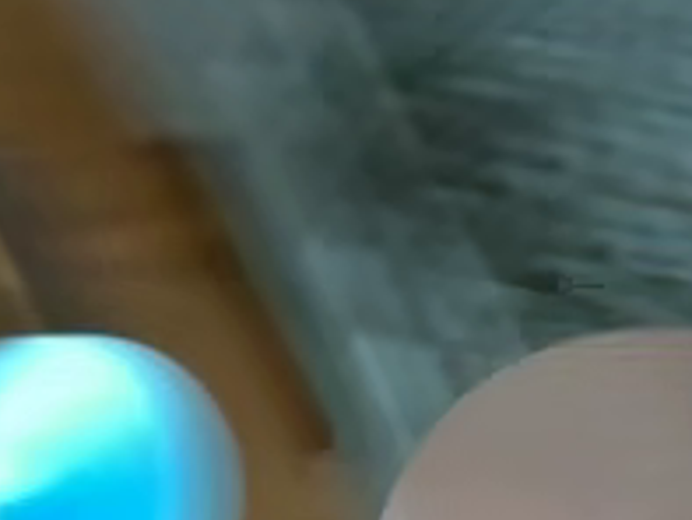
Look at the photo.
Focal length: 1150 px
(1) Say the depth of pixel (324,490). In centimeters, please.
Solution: About 45.8 cm.
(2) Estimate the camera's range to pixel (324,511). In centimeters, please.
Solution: 45.4 cm from the camera.
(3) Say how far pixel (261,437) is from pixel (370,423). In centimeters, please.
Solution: My estimate is 4.5 cm.
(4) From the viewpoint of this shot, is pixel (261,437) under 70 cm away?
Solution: yes
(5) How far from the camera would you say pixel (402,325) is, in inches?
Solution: 17.0 in, roughly.
